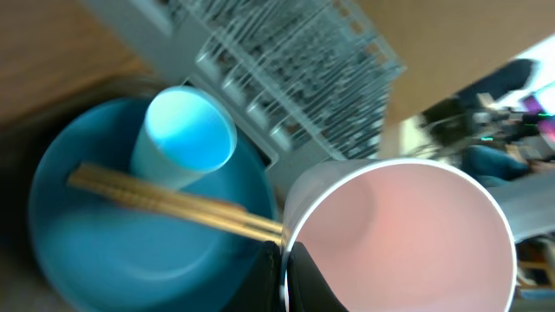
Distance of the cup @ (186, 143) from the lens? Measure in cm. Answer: Approximately 28.2 cm.
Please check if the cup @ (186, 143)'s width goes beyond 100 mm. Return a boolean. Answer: false
